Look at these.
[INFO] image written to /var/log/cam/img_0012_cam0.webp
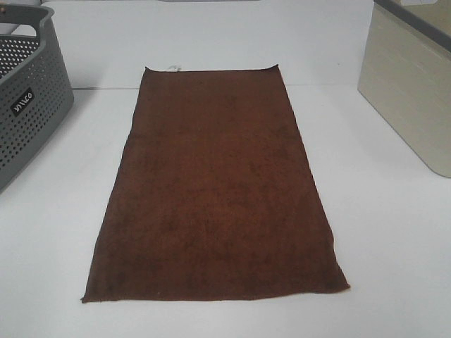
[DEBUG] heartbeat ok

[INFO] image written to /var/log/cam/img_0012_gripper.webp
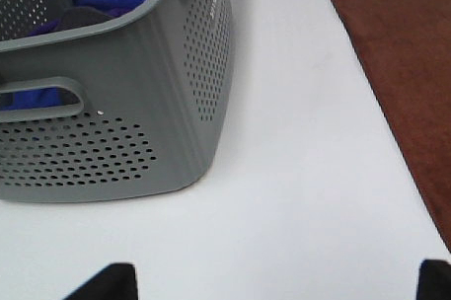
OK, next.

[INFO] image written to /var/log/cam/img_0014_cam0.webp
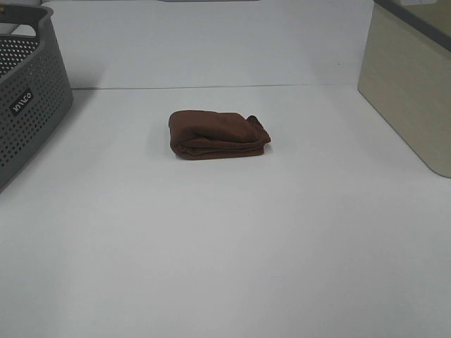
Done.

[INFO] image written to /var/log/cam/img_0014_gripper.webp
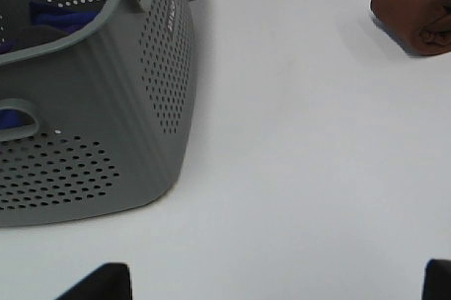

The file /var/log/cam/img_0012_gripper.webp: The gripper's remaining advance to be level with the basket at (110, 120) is 8.5 inches.
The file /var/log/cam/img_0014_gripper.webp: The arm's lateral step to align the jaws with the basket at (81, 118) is 4.7 inches to the left.
